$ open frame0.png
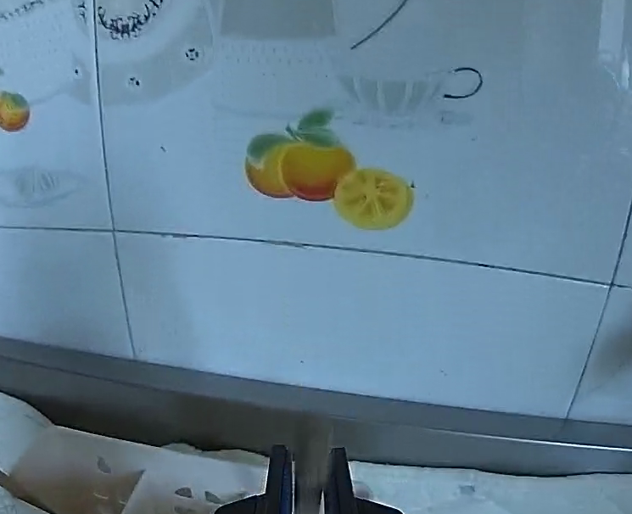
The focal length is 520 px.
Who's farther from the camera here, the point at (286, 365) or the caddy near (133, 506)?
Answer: the point at (286, 365)
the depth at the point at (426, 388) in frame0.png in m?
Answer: roughly 0.346 meters
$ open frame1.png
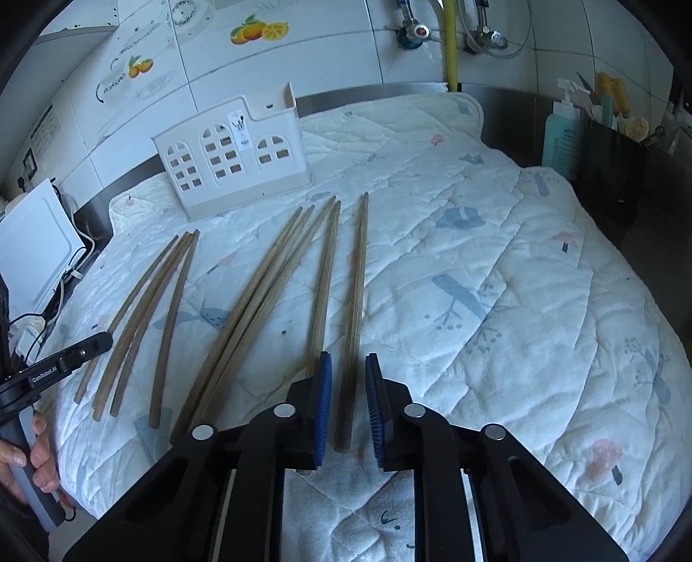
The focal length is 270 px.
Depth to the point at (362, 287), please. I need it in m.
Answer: roughly 0.168 meters
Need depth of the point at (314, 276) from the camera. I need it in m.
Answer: roughly 0.189 meters
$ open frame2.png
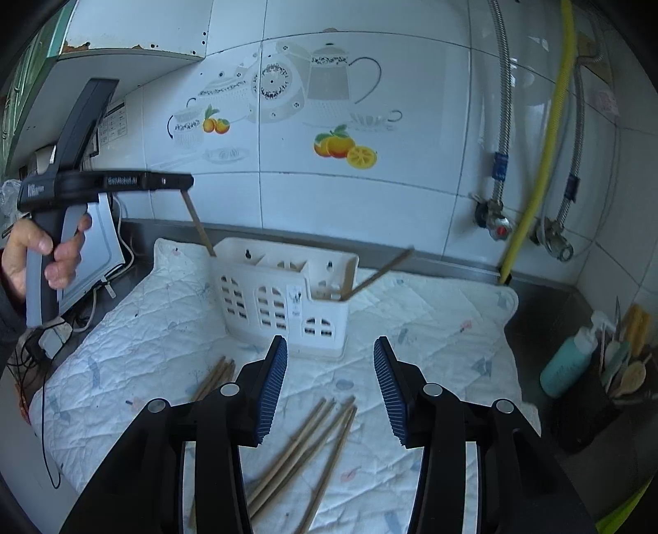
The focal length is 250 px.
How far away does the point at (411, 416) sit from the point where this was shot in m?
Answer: roughly 0.069 meters
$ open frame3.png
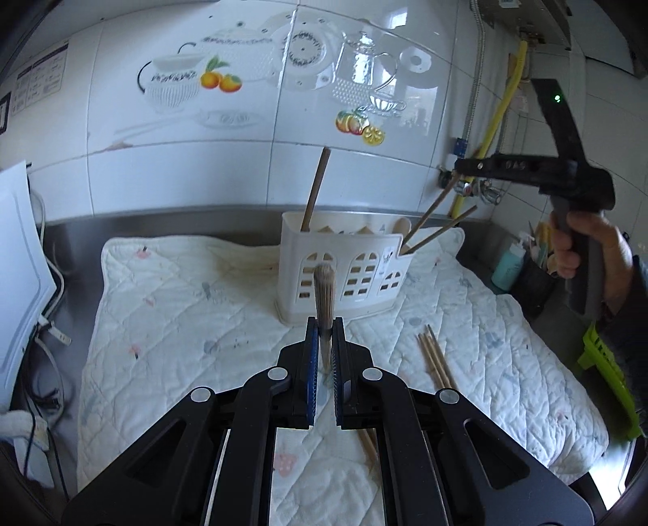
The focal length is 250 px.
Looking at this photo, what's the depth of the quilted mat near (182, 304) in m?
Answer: roughly 0.323 meters
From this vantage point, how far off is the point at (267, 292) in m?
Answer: roughly 0.386 meters
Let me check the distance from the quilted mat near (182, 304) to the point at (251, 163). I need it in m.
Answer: roughly 0.241 meters
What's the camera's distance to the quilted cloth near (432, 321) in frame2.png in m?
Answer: roughly 0.417 meters
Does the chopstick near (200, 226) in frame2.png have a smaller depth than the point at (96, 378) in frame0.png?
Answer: yes
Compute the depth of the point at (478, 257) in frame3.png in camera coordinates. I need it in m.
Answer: roughly 0.672 meters
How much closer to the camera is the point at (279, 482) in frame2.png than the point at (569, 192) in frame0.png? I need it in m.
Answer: 0.079 meters
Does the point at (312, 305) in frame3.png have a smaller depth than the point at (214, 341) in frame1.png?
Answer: no
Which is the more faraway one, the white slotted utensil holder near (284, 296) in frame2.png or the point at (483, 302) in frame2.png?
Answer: the point at (483, 302) in frame2.png
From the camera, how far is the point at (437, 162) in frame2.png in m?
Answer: roughly 0.325 meters
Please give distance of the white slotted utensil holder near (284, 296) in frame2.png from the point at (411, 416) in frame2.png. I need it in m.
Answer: roughly 0.246 meters
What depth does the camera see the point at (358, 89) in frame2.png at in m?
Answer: roughly 0.294 meters
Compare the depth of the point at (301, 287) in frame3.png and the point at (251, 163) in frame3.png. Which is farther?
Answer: the point at (251, 163) in frame3.png
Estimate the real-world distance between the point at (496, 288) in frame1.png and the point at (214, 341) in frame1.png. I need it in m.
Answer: roughly 0.189 meters
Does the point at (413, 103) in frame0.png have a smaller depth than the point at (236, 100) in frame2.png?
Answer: yes
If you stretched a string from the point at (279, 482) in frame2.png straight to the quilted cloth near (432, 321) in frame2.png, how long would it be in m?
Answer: roughly 0.350 meters
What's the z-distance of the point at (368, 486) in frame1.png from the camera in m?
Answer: roughly 0.090 meters
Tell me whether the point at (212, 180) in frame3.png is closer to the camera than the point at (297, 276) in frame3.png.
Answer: no
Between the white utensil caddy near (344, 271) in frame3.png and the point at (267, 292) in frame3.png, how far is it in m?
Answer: roughly 0.141 meters
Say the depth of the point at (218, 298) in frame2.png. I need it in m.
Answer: roughly 0.346 meters
